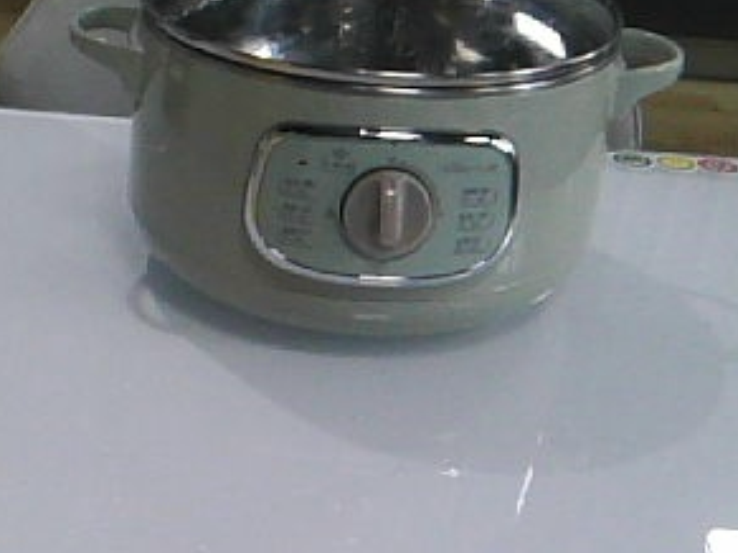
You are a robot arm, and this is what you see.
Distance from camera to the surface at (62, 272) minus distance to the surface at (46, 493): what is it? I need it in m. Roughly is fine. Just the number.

0.16

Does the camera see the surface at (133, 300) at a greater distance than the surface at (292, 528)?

yes

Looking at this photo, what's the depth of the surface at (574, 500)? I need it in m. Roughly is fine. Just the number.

0.53

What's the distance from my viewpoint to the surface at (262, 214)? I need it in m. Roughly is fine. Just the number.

0.57

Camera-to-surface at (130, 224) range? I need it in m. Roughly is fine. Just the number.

0.71

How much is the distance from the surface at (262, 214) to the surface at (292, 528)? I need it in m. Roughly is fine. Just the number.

0.15

